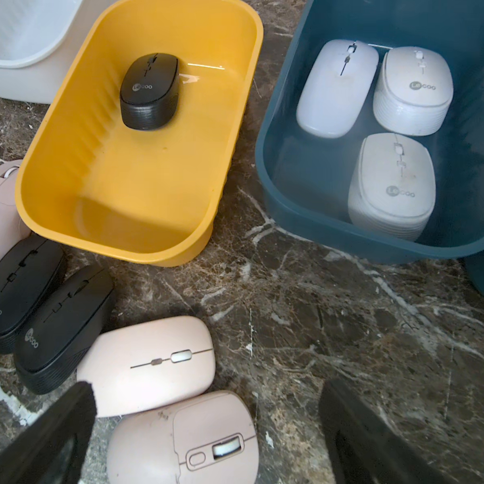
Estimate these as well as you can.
<question>How wide does the black mouse @ <150, 83> measure in mm? A rough figure will do.</question>
<answer>58 mm</answer>
<question>depth of the black mouse @ <150, 83>
[mm] A rough figure will do.</question>
<answer>272 mm</answer>
<question>100 mm wide hole, the white mouse @ <339, 83> pass or not
Write 1 for yes and 0 for no.</question>
<answer>1</answer>
